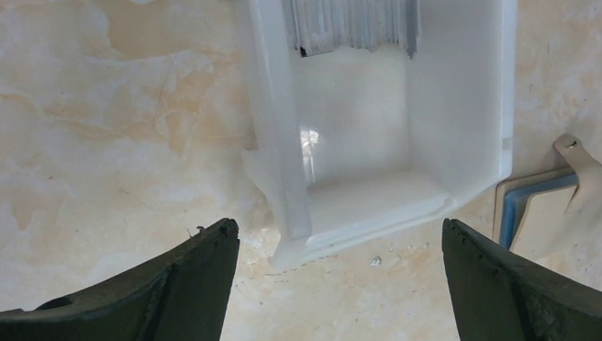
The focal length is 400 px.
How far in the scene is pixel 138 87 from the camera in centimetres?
20.1

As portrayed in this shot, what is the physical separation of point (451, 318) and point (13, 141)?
317mm

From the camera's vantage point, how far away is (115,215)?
8.32 inches

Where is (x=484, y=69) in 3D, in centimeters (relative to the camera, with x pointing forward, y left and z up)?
(18.4, -8.8, 4.9)

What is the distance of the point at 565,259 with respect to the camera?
356 mm

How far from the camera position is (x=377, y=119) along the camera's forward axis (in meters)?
0.248

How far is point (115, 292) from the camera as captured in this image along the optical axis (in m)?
0.083

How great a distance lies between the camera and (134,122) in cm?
20.4

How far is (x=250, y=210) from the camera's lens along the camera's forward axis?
23.5 cm

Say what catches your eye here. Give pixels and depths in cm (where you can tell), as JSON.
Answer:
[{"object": "clear tray", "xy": [484, 77]}, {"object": "card holder", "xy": [549, 201], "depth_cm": 27.6}]

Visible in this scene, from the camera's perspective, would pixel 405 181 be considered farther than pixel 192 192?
Yes

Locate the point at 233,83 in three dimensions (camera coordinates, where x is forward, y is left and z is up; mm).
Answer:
(215, 35, 46)

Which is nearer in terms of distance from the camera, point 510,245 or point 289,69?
point 289,69

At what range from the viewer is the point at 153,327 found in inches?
3.33

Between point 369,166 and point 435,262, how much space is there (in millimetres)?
103

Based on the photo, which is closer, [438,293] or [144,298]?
[144,298]

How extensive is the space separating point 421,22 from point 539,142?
0.541ft

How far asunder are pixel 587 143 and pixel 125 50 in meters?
0.362
